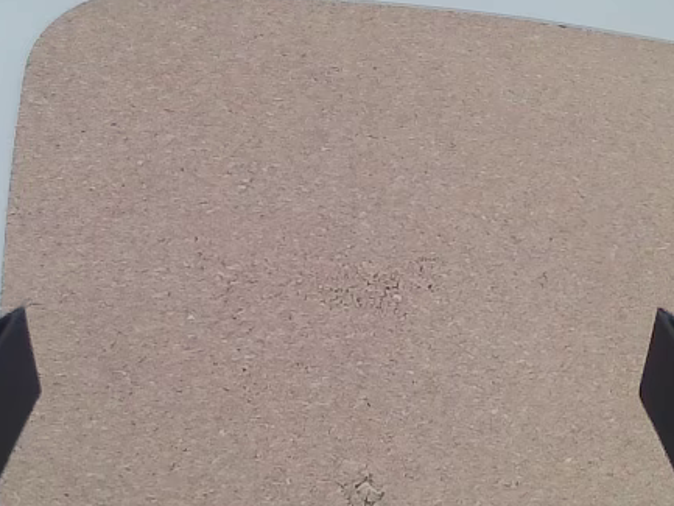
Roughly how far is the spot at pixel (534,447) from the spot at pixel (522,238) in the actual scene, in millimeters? 77
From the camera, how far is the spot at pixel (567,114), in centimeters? 33.6
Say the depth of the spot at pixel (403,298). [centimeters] 29.6
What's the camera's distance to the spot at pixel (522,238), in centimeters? 31.3
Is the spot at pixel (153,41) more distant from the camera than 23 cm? yes
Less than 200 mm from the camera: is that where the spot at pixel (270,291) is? no
